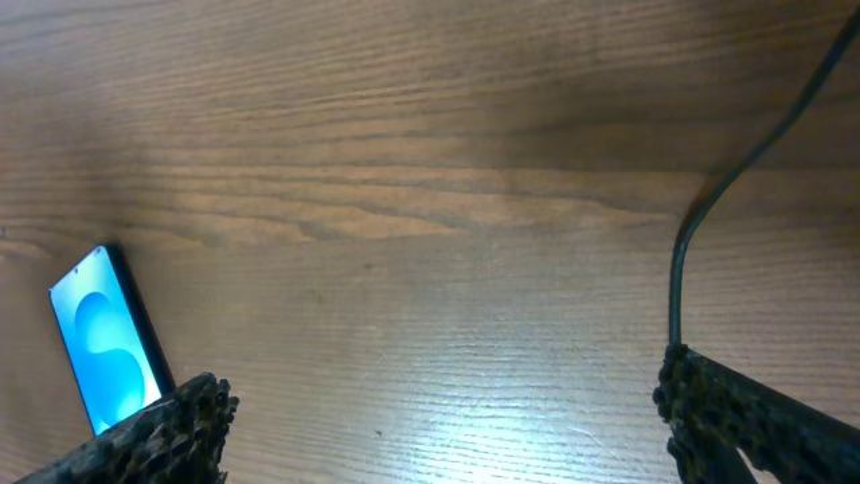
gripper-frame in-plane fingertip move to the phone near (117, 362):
Left by 21.9 centimeters; down by 13.5 centimeters.
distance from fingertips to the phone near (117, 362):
30.8 centimeters.
